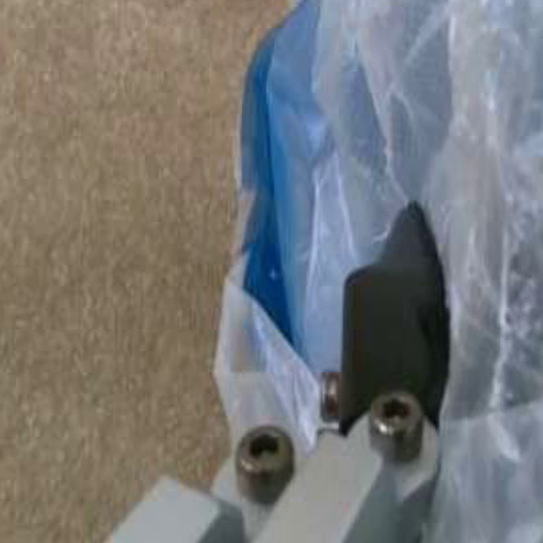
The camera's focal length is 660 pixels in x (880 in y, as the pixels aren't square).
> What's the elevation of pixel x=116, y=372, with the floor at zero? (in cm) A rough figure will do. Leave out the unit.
0
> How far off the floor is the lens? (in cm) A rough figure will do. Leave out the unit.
36
